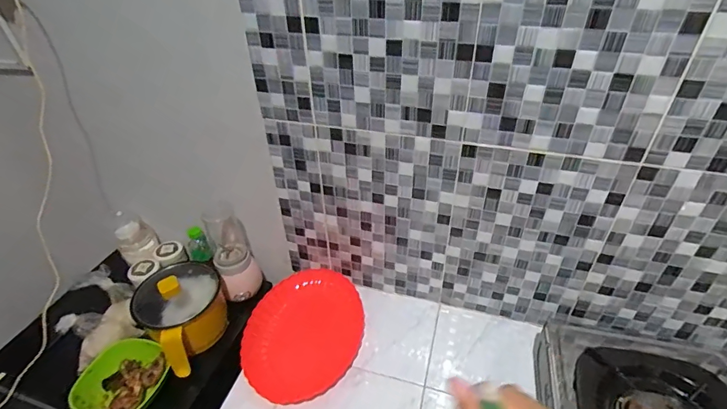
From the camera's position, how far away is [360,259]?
2.803ft

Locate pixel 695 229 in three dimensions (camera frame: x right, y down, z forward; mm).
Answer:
(491, 37, 590)

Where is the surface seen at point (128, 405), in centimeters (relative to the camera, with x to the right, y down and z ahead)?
(-42.3, 36.2, 72.1)

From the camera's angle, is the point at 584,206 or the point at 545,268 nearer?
the point at 584,206

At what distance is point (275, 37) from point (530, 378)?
0.71 metres

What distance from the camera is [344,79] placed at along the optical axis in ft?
2.00

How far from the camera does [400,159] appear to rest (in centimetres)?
67.4

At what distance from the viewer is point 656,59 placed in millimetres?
474

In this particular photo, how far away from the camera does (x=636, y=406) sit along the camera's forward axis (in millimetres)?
576

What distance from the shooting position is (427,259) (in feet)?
2.60

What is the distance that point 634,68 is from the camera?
1.601 feet

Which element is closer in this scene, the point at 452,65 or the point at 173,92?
the point at 452,65

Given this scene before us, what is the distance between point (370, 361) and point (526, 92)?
1.765 feet

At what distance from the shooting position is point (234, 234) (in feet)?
3.07

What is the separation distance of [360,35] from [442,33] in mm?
115

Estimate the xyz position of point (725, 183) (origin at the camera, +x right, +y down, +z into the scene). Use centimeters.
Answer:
(48.8, -2.9, 53.9)

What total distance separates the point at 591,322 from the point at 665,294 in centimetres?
13.5

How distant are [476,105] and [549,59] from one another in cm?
10.9

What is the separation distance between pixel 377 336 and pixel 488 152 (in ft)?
1.37

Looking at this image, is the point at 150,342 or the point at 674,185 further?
the point at 150,342

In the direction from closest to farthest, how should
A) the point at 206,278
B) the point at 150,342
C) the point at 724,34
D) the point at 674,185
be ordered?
the point at 724,34 < the point at 674,185 < the point at 150,342 < the point at 206,278

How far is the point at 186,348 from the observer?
77.7 cm

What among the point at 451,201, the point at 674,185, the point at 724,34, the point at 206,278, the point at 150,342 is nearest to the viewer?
the point at 724,34
